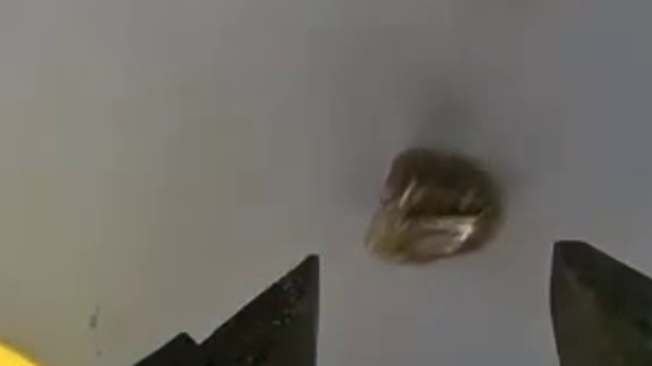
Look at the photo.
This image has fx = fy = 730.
If one sentence says the dark trinket is not left of centre and another says the dark trinket is not right of centre, which sentence is wrong, the second or the first?
The second

Is the dark trinket's pixel x-coordinate greater than half the image width?
Yes

